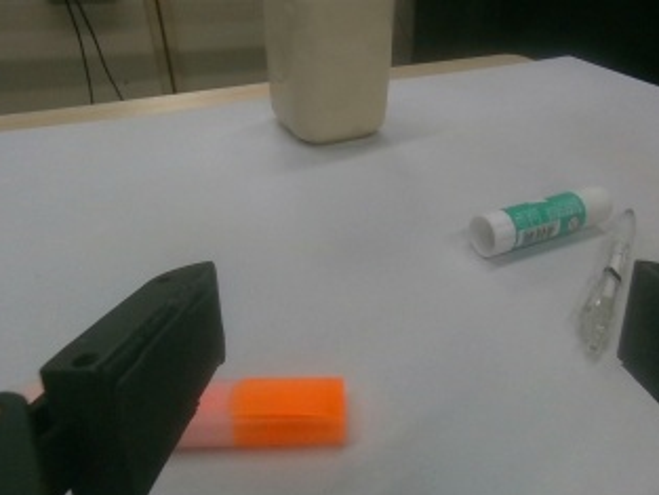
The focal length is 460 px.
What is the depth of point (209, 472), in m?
0.161
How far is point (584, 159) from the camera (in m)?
0.390
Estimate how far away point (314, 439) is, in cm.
16.8
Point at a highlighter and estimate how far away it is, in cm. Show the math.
Position in the image: (272, 411)
Opposite edges: (263, 378), (263, 449)
Size in the image = 449 - 378 = 71 px
True size ≈ 2.6 cm
Depth = focal length · true size / size in the image = 460 · 2.6 / 71 = 16.8 cm
